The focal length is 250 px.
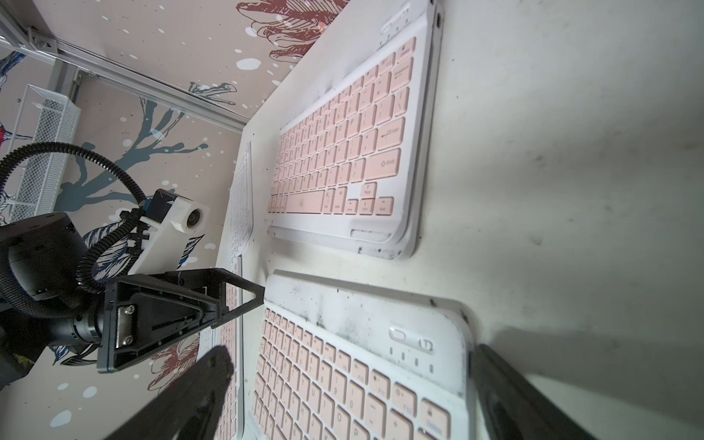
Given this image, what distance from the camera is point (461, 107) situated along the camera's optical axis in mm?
127

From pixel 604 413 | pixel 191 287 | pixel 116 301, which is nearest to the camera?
pixel 604 413

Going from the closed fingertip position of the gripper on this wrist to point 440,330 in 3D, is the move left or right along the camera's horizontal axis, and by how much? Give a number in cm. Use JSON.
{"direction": "right", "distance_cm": 3.9}

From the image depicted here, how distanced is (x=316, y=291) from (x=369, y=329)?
69 mm

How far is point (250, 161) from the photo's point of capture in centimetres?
51.9

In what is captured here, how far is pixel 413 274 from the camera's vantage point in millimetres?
133

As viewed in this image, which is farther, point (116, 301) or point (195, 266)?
point (195, 266)

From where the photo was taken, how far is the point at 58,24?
471 mm

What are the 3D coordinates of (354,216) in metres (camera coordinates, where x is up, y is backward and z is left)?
(0.000, -0.168, -0.003)

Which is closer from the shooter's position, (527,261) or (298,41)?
(527,261)

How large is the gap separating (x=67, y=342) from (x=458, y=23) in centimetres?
38.9

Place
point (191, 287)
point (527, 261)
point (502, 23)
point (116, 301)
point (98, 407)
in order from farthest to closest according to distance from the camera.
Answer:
point (98, 407) > point (191, 287) > point (116, 301) > point (502, 23) > point (527, 261)

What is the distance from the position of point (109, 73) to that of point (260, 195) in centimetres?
49.9

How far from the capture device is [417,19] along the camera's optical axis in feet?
0.478

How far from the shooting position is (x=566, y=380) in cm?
7.8

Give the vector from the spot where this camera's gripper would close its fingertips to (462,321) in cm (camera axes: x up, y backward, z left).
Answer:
(0.9, -1.1, -4.7)

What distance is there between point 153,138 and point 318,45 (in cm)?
56.3

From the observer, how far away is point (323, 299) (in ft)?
0.623

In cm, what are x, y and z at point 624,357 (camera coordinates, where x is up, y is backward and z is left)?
(-3.7, -7.0, -7.7)

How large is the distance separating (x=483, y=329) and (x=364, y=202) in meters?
0.090

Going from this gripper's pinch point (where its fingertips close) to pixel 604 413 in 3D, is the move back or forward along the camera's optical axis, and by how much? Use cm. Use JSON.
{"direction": "back", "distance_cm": 2.4}

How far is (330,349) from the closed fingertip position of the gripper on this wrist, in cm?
8.5

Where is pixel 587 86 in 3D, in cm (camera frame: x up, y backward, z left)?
(4.3, -8.7, -8.4)

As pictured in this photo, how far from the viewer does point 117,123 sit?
1.941 feet

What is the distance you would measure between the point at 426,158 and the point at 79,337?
326 millimetres

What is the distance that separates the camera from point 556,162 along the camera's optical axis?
0.297 feet

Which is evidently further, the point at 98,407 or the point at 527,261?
the point at 98,407
